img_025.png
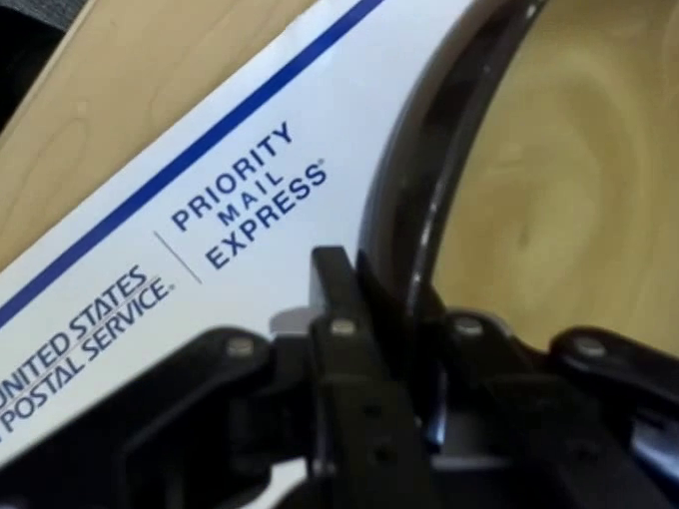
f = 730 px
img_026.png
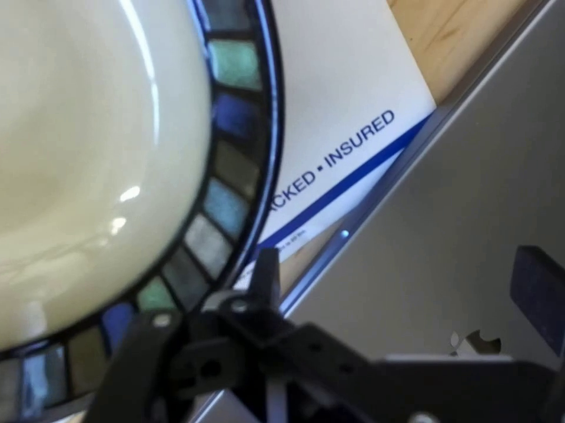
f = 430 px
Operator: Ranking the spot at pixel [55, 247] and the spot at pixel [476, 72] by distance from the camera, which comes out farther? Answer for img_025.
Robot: The spot at pixel [55, 247].
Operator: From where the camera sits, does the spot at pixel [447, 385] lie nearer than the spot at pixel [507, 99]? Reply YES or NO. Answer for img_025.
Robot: YES
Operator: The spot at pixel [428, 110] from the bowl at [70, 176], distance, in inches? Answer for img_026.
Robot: I'd say 5.7 inches.
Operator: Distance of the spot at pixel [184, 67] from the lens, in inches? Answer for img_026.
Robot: Maybe 5.6 inches.
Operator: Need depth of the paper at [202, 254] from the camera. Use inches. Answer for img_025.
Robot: About 11.4 inches.
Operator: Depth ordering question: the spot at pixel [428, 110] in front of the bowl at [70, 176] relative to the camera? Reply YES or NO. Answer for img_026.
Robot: NO
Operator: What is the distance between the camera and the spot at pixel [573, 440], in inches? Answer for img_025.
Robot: The camera is 3.9 inches from the spot at pixel [573, 440].
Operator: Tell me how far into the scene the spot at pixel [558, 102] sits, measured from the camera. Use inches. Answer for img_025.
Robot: The depth is 8.4 inches.
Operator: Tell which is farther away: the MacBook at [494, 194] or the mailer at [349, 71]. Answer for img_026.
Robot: The MacBook is the more distant one.
